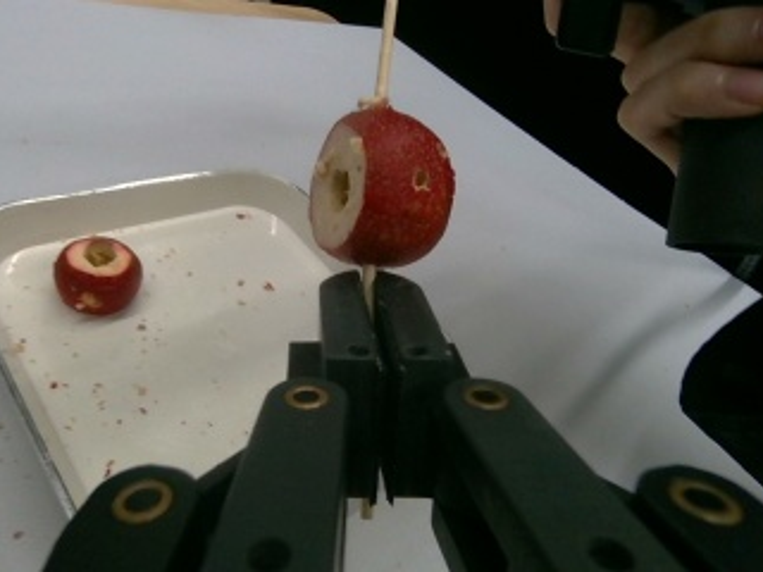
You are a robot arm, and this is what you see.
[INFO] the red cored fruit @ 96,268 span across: 3 cm
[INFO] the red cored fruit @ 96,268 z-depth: 18 cm
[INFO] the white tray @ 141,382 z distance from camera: 17 cm
